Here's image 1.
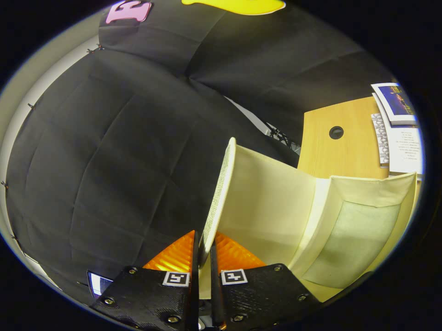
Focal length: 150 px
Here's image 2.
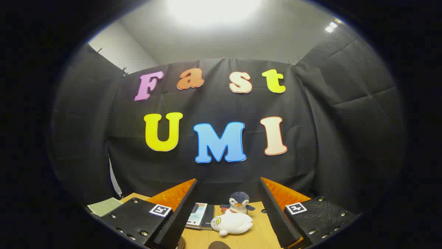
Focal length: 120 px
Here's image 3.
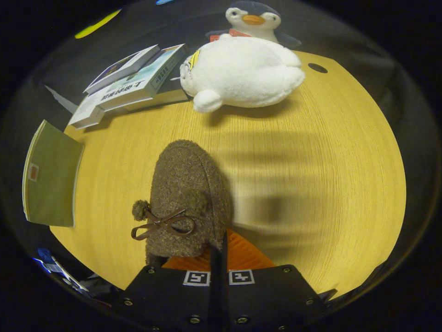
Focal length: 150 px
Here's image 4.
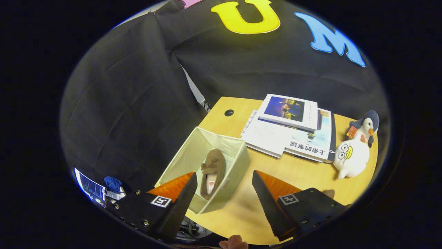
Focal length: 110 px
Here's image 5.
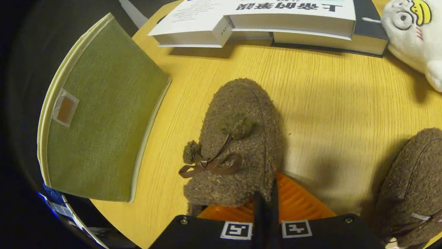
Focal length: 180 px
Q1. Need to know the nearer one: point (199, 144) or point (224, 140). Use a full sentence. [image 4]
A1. Looking at point (199, 144) and point (224, 140), the camera sits closer to point (224, 140).

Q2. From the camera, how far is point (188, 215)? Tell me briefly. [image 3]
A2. In camera coordinates, point (188, 215) has a depth of 110 mm.

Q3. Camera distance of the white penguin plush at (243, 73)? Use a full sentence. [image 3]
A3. The white penguin plush at (243, 73) appears at a camera distance of 140 mm.

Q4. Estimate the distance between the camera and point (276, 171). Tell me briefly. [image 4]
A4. From the lens, point (276, 171) is about 350 mm away.

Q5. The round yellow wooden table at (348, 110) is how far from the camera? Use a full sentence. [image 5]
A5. From where the picture was taken, the round yellow wooden table at (348, 110) is about 156 mm away.

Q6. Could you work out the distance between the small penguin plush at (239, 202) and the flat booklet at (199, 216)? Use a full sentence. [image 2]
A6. Taking depth into account, the small penguin plush at (239, 202) and the flat booklet at (199, 216) are 224 mm apart.

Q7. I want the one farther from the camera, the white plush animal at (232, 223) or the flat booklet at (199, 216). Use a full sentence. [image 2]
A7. Of the white plush animal at (232, 223) and the flat booklet at (199, 216), the one with the larger depth is the flat booklet.

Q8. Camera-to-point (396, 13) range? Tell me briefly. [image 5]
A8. The scene depth at point (396, 13) is 81 mm.

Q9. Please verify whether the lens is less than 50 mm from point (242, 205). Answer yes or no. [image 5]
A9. no

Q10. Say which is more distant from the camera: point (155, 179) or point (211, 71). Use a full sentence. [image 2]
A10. Of point (155, 179) and point (211, 71), the one farther from the camera is point (211, 71).

